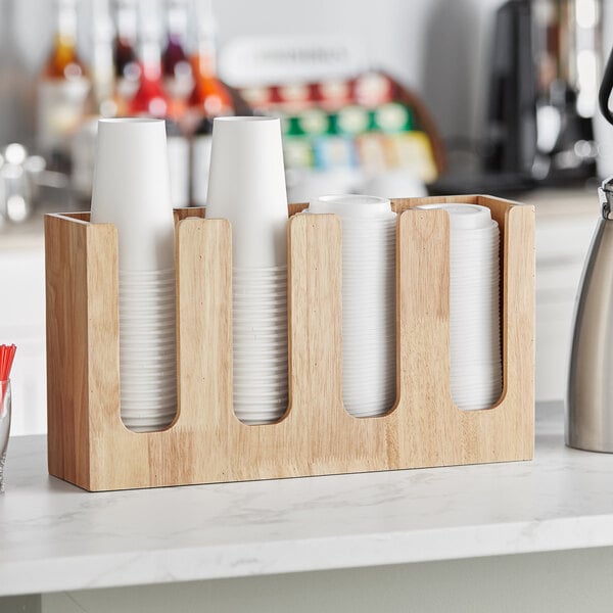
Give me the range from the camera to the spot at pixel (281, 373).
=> 1938 millimeters
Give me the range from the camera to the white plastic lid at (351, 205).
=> 1954 millimeters
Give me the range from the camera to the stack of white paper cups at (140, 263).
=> 1896 millimeters
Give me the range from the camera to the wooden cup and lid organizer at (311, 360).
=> 1925 millimeters
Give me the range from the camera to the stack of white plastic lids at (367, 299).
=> 1959 millimeters
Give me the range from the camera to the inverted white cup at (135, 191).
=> 1903 millimeters
